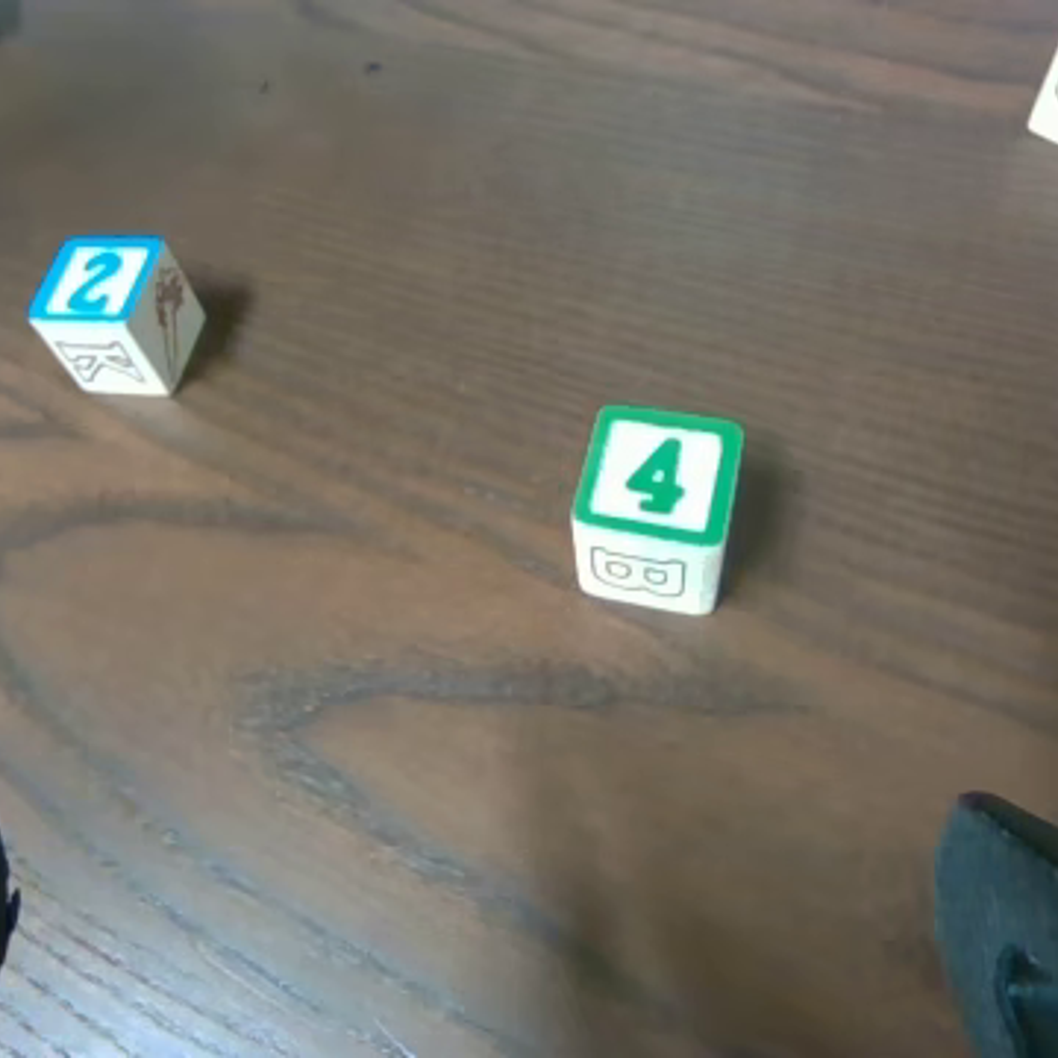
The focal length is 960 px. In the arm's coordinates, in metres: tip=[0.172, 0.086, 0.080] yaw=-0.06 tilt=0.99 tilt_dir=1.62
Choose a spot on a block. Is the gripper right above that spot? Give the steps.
Block: pixel (656, 489)
Spot straight below the gripper: (544, 983)
Offset right in the image: about 0.029 m
Offset up in the image: about 0.084 m
Image right, in the arm's axes = (cos(yaw), sin(yaw)) = (cos(-0.06), sin(-0.06)) = (0.998, -0.060)
Image up, in the arm's axes = (-sin(yaw), cos(yaw)) = (0.060, 0.998)
Move = offset right * image right + offset up * image up = 0.029 * (0.998, -0.060) + 0.084 * (0.060, 0.998) = (0.034, 0.082) m
New position = tip + move = (0.172, 0.086) + (0.034, 0.082) = (0.206, 0.168) m
Distance to move = sqrt(0.034^2 + 0.082^2) = 0.089 m
Lined up (within 0.02 m)? 0.089 >= 0.02, so no
